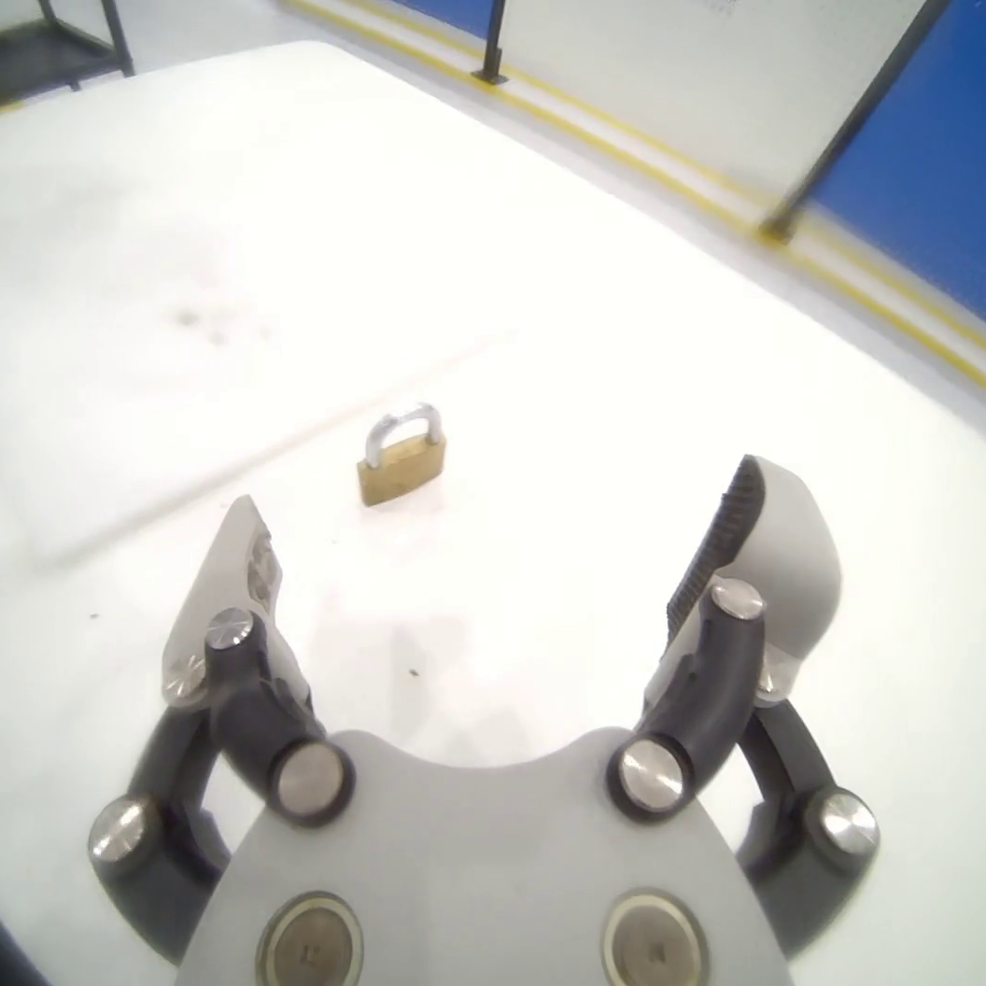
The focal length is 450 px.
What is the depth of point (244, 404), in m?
0.241
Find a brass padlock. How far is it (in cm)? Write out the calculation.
Location: (394, 471)
Edges: (358, 467), (445, 438)
Size in the image = sqrt((445 - 358)^2 + (467 - 438)^2) = 92 px
Real size ≈ 4.3 cm
Distance = focal length * real size / size in the image = 450 * 4.3 / 92 = 21.0 cm
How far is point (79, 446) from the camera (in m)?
0.212
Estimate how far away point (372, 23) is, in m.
2.171
